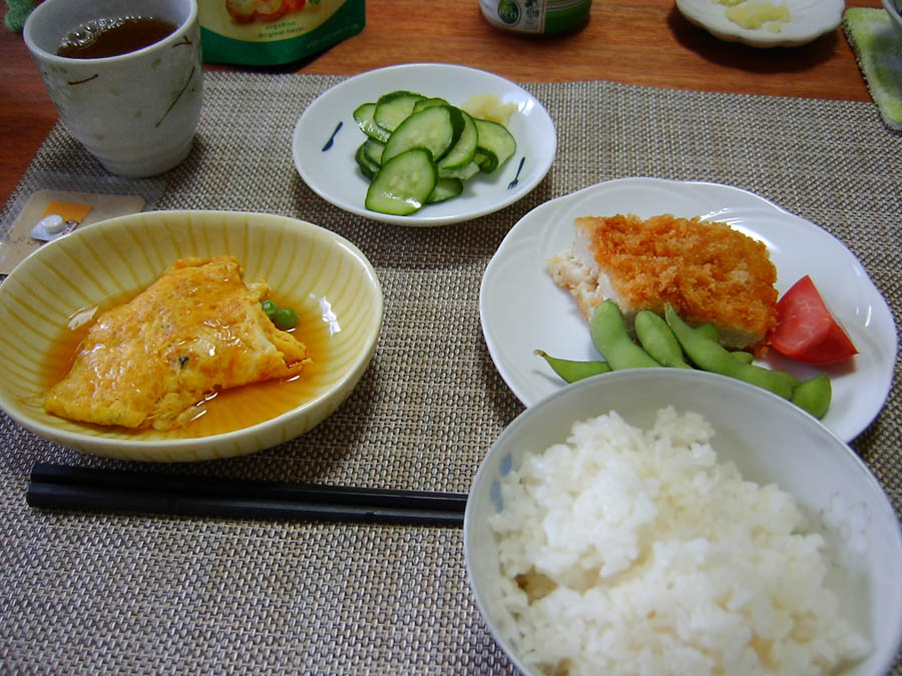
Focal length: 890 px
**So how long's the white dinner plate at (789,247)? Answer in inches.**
Roughly 7.3 inches

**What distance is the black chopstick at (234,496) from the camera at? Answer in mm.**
Roughly 360 millimeters

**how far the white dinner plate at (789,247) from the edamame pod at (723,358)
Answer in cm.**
Roughly 8.9 centimeters

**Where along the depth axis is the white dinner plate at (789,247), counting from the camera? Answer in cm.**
Roughly 42.3 centimeters

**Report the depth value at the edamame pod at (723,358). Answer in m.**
Roughly 0.368 meters

